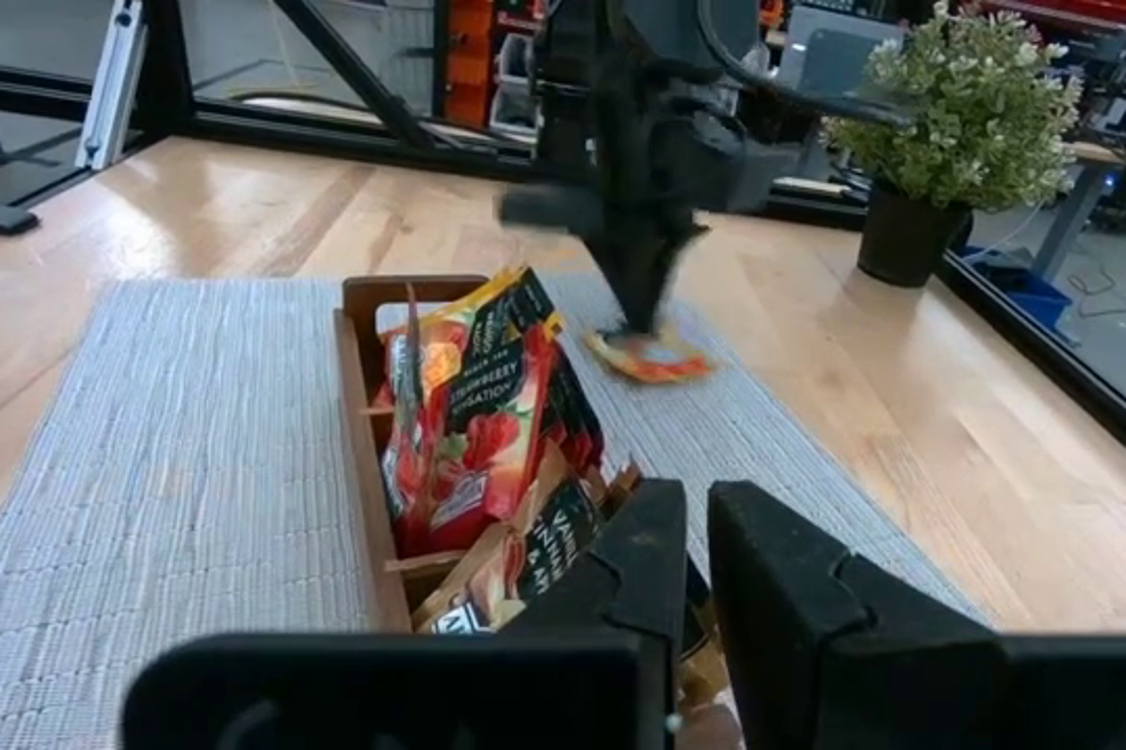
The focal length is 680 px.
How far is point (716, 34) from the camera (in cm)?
29.7
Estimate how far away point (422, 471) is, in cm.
20.8
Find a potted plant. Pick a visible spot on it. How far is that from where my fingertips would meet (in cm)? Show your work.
Where the fingertips would meet: pixel (697, 496), depth: about 10.9 cm
Potted plant: pixel (974, 159), depth: about 49.3 cm
Forward = object depth - fingertip depth = 49.3 - 10.9 = 38.4 cm
Right of the fingertips: about 24.0 cm
Down from the fingertips: about -18.0 cm
Distance = sqrt(forward^2 + right^2 + down^2) = sqrt(38.4^2 + 24.0^2 + (-18.0)^2) = 48.7 cm
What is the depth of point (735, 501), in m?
0.09
